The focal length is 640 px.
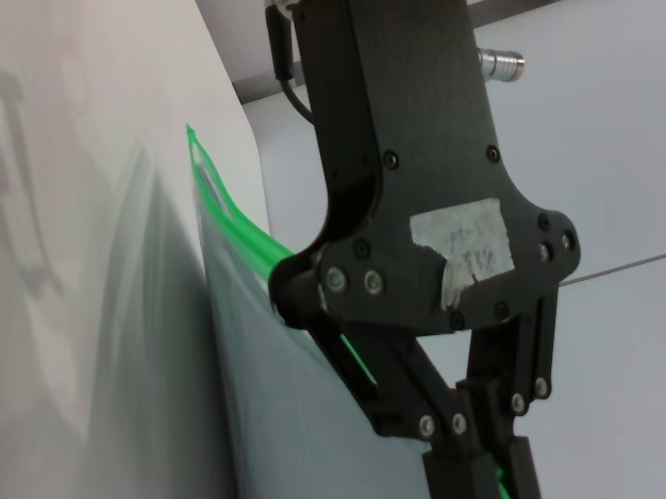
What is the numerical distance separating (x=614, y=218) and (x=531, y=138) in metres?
0.119

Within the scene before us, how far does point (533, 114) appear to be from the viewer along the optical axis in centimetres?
64.9

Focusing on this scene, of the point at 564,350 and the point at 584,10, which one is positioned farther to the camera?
the point at 584,10

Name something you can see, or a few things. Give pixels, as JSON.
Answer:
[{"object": "zipper", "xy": [230, 220]}, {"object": "bag", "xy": [279, 419]}]

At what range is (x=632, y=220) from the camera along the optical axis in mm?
557

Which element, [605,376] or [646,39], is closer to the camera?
[605,376]

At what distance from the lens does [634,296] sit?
0.519 m

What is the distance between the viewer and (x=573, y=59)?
0.676 m

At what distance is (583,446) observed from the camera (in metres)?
0.463

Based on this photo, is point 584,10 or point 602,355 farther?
point 584,10

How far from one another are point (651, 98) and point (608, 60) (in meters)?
0.068

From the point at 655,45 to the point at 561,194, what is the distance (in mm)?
210

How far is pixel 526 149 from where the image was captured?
0.627m

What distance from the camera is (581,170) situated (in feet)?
1.961

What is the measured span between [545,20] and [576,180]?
0.747 ft

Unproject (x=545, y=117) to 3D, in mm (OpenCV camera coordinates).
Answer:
(211, -131, 643)

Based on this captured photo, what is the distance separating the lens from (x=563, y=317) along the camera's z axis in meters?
0.522

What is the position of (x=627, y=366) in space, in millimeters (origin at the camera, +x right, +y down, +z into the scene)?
(222, 88, 488)
